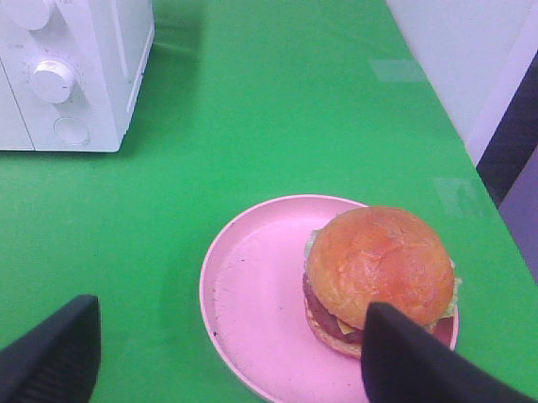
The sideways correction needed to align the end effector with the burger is 9.9 cm right.
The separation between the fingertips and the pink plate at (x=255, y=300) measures 29.1 cm.
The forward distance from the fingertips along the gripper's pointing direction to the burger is 17.6 cm.
